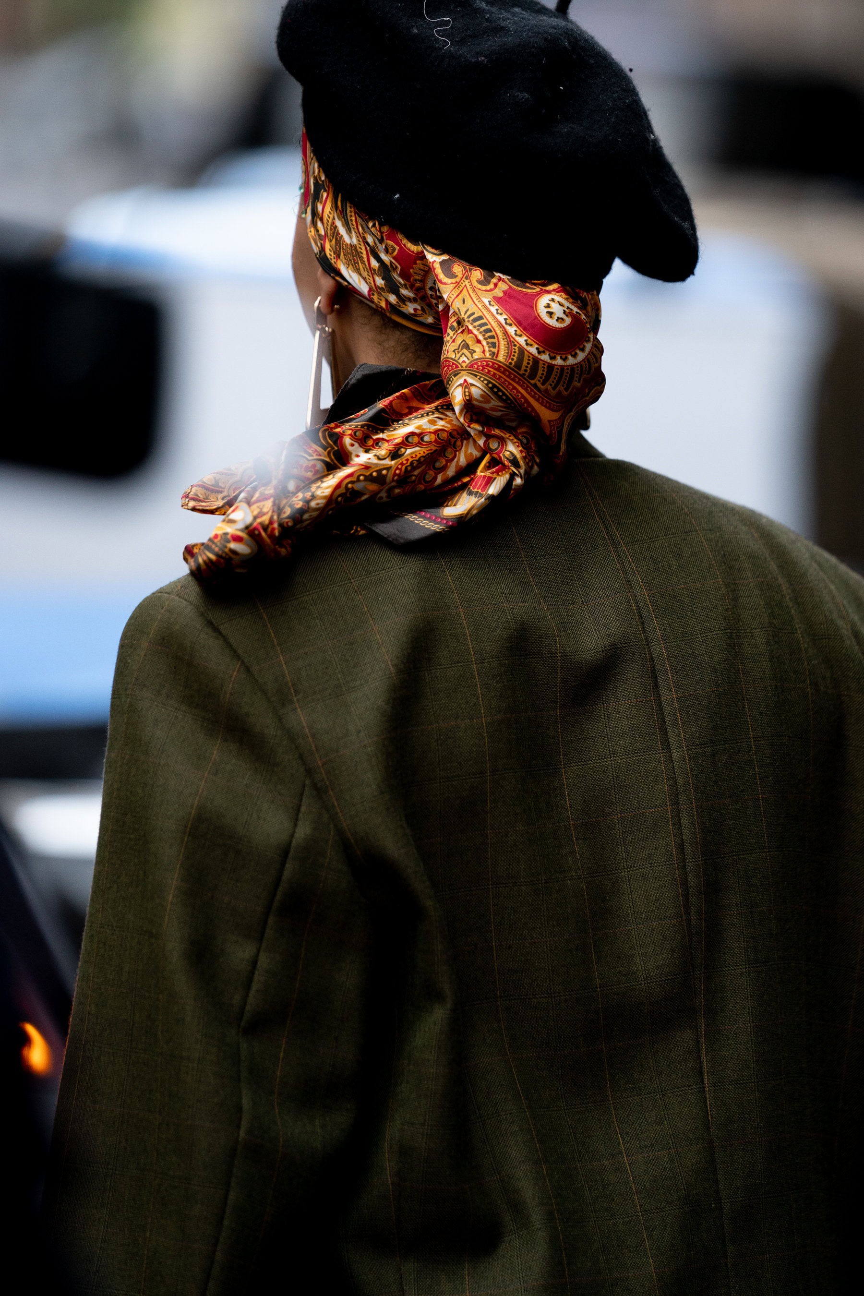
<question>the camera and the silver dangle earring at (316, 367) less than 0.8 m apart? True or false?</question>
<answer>False</answer>
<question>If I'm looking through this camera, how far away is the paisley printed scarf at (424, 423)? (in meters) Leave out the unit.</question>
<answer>1.076</answer>
